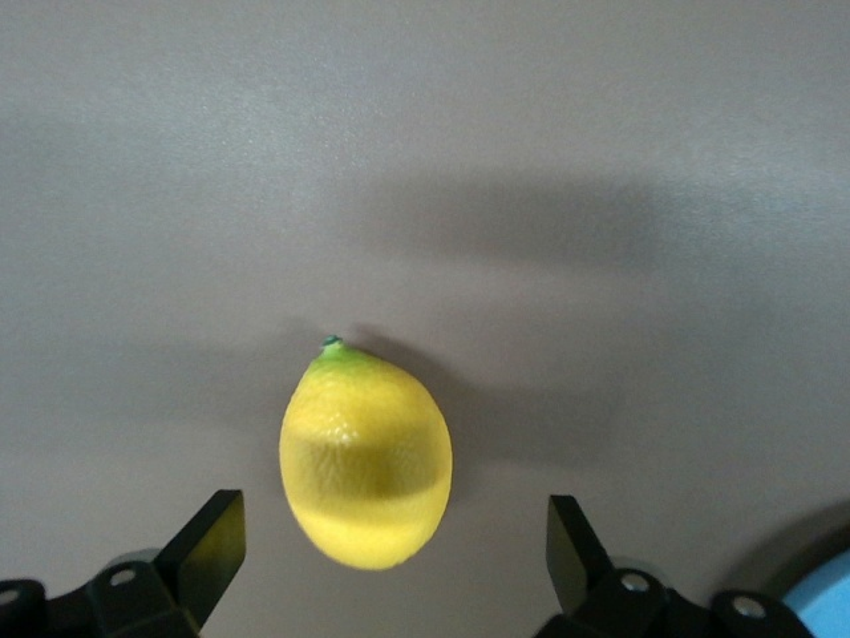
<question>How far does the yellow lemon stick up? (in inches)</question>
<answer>2.4 inches</answer>
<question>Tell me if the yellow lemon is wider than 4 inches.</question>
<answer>No</answer>
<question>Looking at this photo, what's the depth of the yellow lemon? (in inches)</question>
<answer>6.7 inches</answer>
